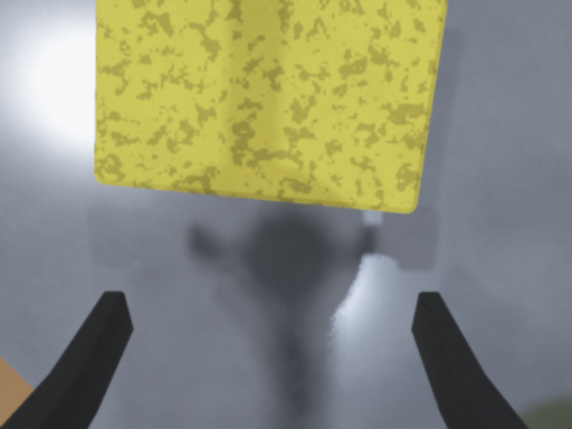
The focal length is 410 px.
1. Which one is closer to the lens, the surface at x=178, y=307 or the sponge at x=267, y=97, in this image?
The sponge at x=267, y=97
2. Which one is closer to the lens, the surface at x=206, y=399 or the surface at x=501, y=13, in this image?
The surface at x=501, y=13
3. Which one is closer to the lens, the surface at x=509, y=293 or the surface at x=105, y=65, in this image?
The surface at x=105, y=65
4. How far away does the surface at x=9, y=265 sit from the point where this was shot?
6.7 in
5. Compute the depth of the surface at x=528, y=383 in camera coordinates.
6.9 in
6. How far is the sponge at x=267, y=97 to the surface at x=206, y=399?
5.2 in
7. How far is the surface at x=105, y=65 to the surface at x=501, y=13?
5.4 in
